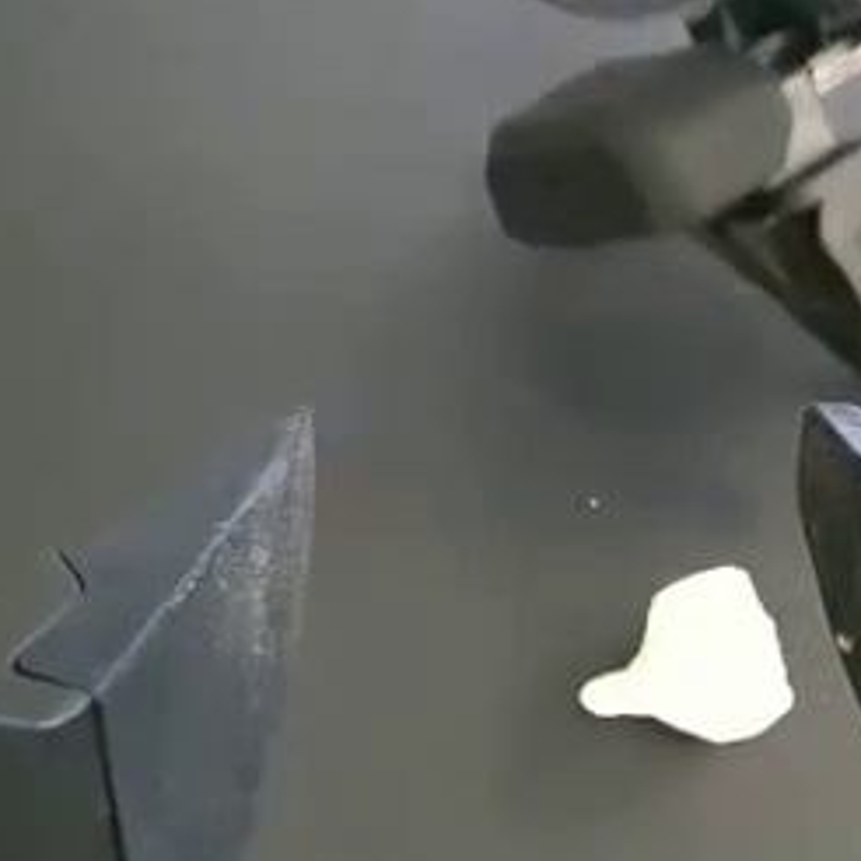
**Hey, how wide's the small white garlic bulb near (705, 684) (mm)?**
30

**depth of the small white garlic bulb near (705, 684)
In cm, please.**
24.5

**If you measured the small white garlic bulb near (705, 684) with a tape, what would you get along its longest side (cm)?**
4.4

